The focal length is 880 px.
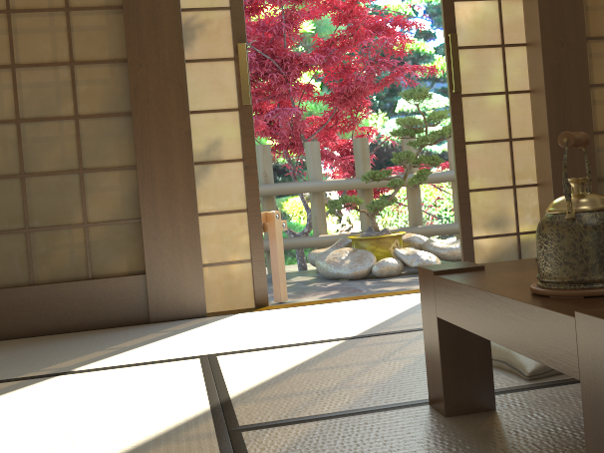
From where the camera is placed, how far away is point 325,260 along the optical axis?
6.27m

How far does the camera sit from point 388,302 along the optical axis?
408 cm

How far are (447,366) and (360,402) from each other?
32 centimetres

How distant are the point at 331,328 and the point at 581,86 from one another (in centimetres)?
197

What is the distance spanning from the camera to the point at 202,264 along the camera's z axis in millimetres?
4380

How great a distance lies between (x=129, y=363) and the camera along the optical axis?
319 centimetres

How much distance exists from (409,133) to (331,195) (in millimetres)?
4257

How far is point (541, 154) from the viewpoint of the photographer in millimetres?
4526

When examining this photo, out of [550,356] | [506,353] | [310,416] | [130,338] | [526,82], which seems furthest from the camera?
[526,82]

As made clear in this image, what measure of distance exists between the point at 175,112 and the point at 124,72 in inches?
12.5

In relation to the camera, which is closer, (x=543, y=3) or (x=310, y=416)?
(x=310, y=416)

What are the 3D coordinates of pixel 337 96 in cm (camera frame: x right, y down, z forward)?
(31, -114, 774)

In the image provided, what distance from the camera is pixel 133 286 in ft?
13.7

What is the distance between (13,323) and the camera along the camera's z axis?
4.11 meters

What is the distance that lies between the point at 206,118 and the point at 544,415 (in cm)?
273

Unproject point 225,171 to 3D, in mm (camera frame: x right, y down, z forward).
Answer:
(-373, -274, 4386)

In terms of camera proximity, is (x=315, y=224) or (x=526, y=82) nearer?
(x=526, y=82)

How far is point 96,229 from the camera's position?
4.19m

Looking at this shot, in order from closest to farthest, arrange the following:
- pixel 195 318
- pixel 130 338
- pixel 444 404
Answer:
pixel 444 404, pixel 130 338, pixel 195 318

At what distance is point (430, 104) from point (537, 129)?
637 cm

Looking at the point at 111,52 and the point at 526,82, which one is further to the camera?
the point at 526,82

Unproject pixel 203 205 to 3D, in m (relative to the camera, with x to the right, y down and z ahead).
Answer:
(-0.48, -0.11, 4.37)

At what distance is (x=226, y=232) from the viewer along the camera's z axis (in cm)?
440
